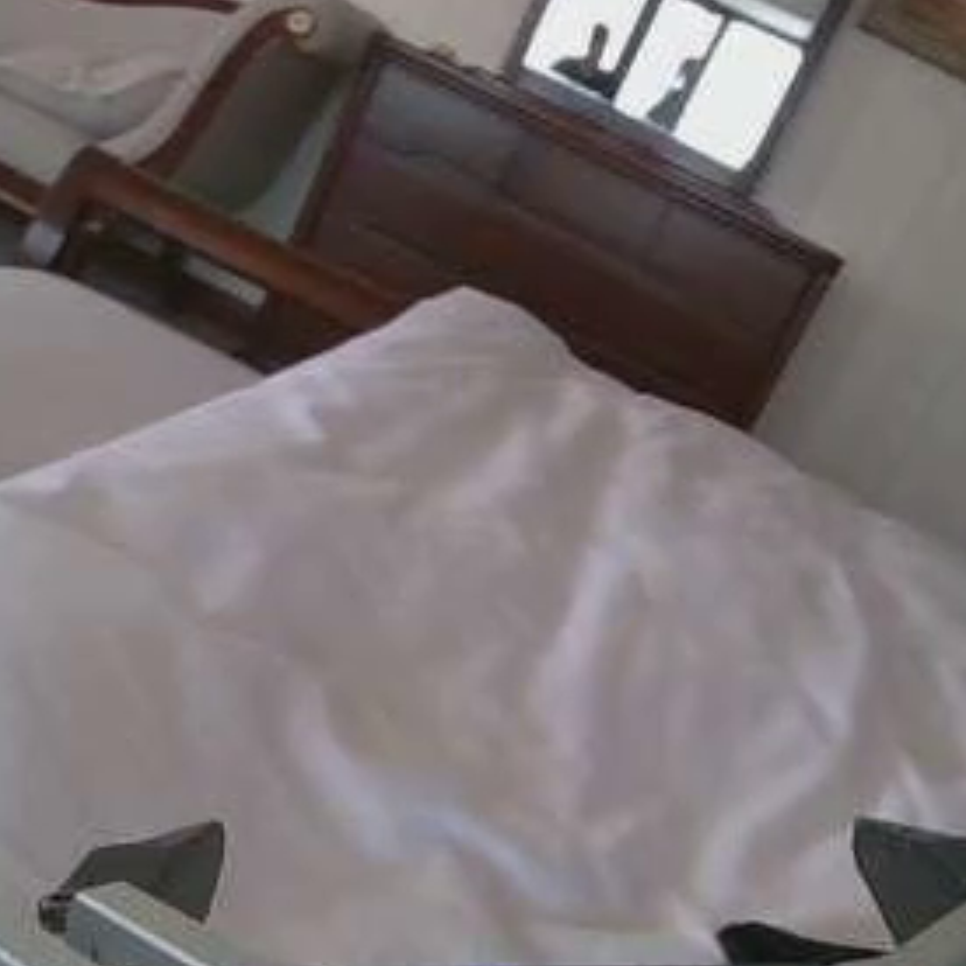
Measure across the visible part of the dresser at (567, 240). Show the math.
Real size ≈ 111.4 cm
Endpoints: (336, 133), (793, 345)
Apparent size = sqrt((793 - 336)^2 + (345 - 133)^2) = 504 px
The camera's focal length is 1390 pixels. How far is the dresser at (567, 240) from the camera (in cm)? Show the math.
Depth = focal length * real size / apparent size = 1390 * 111.4 / 504 = 307.2 cm
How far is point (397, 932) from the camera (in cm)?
42.9
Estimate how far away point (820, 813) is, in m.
0.683
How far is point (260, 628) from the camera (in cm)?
54.9
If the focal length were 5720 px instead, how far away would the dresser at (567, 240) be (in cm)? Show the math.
Depth = focal length * real size / apparent size = 5720 * 111.4 / 504 = 1264.3 cm
